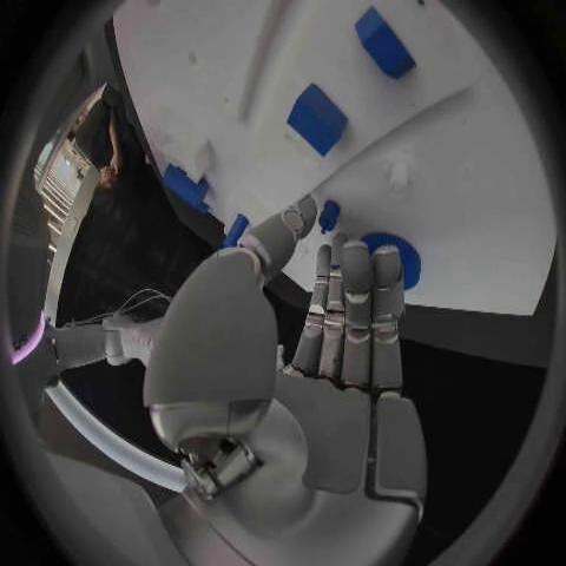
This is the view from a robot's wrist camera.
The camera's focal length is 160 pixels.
[INFO] the spot at <344, 142> z-depth (centimetres): 6.4
[INFO] distance the spot at <381, 224> to the spot at <221, 197> (centimetres): 19.6
[INFO] viewer distance to the small blue peg at <330, 212> (centimetres): 10.7
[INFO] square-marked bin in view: N.
